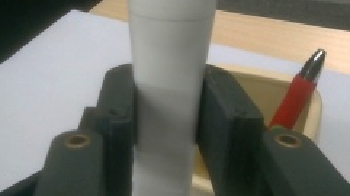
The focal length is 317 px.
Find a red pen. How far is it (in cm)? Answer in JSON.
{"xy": [296, 92], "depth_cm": 16.4}
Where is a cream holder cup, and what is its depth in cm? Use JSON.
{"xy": [261, 86], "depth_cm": 19.3}
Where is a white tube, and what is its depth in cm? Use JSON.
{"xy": [172, 68], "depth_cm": 8.2}
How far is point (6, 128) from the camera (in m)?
0.38
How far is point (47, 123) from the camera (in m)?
0.36
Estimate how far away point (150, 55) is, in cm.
8.2
